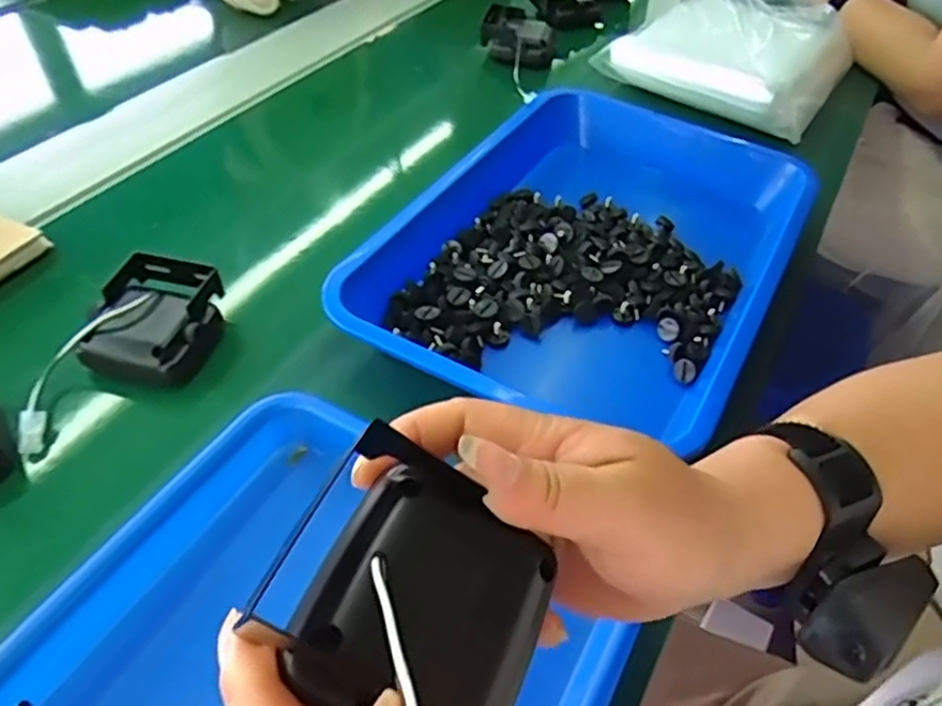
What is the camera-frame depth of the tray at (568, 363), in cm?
55.0
